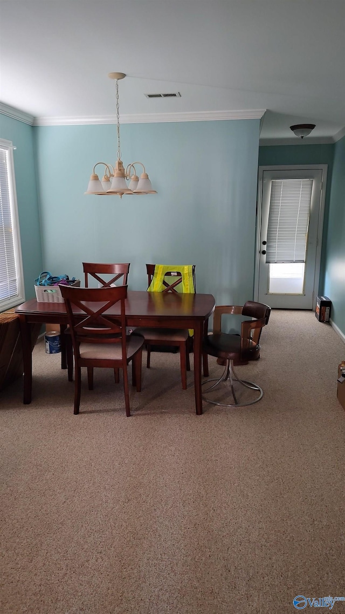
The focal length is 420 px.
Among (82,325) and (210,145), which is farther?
(210,145)

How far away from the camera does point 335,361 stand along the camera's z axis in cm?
425

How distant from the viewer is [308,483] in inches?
91.5

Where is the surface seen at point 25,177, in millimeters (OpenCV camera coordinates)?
(-1581, -1390, 4547)

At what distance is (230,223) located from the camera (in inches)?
180

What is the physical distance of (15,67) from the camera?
117 inches

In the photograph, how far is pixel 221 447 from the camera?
8.78 feet

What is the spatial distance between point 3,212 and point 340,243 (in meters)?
3.89

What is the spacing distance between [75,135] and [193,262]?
1.90 m

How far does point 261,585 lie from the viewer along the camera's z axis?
1.68 meters

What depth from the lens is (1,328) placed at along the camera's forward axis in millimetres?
3123

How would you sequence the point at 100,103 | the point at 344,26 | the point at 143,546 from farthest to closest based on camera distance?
the point at 100,103, the point at 344,26, the point at 143,546

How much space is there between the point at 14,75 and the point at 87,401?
2.53 metres

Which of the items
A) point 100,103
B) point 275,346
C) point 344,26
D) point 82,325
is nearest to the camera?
point 344,26

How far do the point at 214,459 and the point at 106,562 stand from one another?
3.06 ft

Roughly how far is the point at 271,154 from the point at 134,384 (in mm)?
4217

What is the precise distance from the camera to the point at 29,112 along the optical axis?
435 centimetres

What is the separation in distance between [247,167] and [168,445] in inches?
119

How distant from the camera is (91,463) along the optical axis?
8.23ft

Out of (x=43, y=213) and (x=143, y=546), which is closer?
(x=143, y=546)

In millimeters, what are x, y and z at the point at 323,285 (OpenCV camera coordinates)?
(2230, -315, 6277)

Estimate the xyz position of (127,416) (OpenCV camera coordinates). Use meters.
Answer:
(-0.33, 0.79, 3.07)
